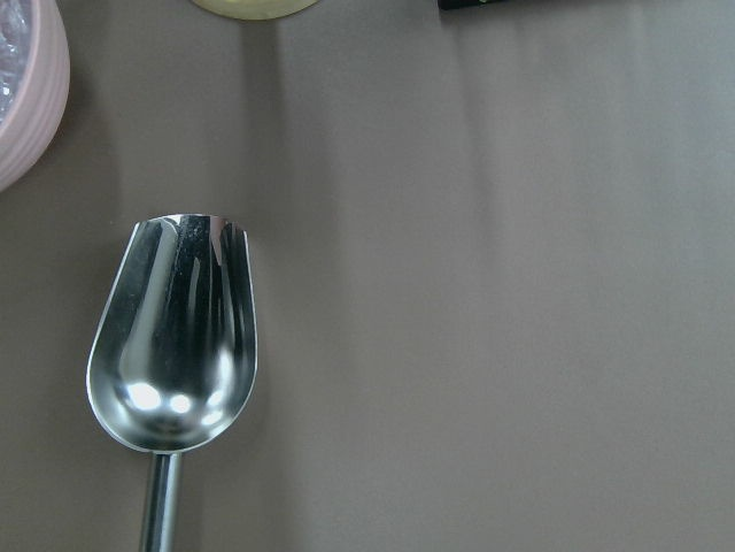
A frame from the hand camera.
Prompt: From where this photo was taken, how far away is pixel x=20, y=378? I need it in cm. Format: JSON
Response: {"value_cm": 35}

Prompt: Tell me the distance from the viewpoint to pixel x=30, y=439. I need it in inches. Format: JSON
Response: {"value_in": 14}

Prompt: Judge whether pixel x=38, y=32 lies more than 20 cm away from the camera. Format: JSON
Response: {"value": true}

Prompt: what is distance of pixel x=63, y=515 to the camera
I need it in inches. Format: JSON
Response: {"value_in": 14}

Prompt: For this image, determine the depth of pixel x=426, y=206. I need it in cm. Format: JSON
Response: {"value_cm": 36}

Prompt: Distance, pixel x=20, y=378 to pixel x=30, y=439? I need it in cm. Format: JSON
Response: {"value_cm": 4}

